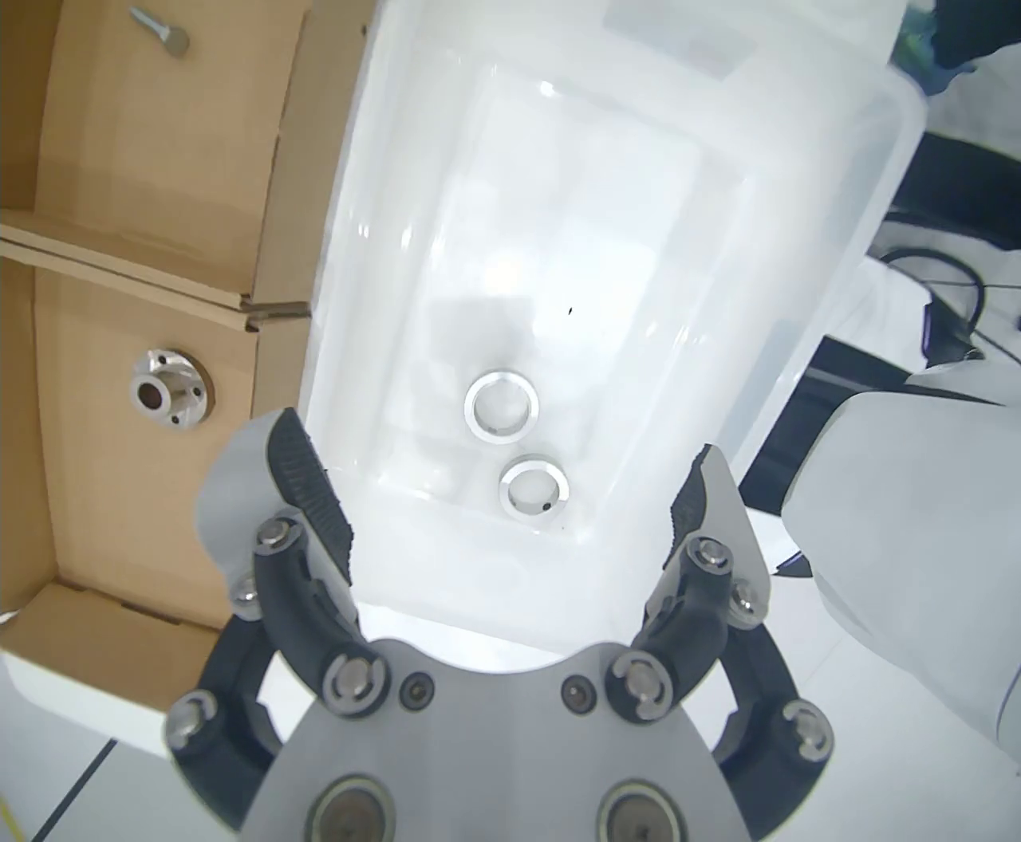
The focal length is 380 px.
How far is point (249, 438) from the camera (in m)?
0.089
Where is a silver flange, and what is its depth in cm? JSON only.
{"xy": [168, 390], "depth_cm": 23.7}
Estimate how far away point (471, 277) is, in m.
0.236
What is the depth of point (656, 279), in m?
0.236
